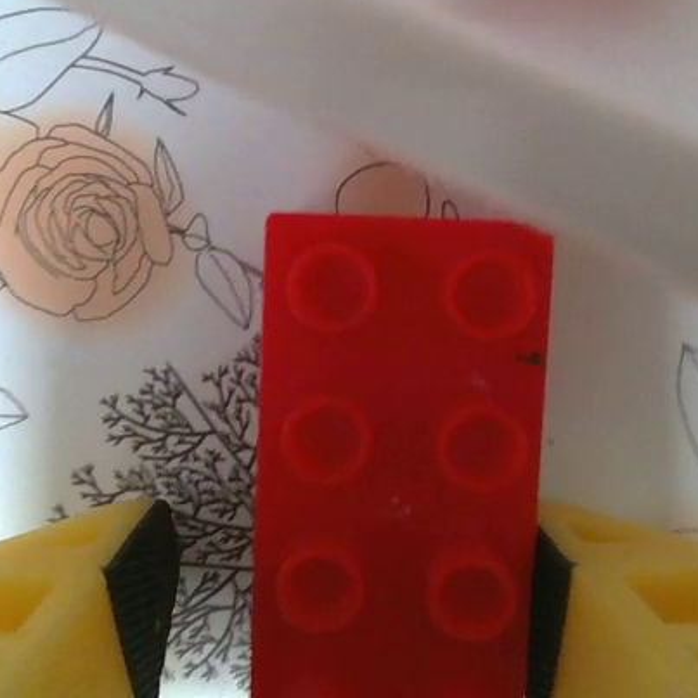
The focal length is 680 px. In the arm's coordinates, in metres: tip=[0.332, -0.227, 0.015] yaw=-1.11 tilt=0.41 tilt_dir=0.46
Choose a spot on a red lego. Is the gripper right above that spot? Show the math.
Red lego: at (400, 388)
Spot straight below the gripper: (337, 530)
Offset right in the picture ≈ 0.006 m
Offset up in the picture ≈ 0.024 m
Picture right, in the arm's axes = (cos(yaw), sin(yaw)) = (cos(-1.11), sin(-1.11)) = (0.445, -0.896)
Picture up, in the arm's axes = (-sin(yaw), cos(yaw)) = (0.896, 0.445)
Move = offset right * picture right + offset up * picture up = 0.006 * (0.445, -0.896) + 0.024 * (0.896, 0.445) = (0.024, 0.005) m
Target = tip + move = (0.332, -0.227) + (0.024, 0.005) = (0.356, -0.222) m
Distance to move = sqrt(0.024^2 + 0.005^2) = 0.025 m
Lined up (within 0.02 m)? 0.025 >= 0.02, so no
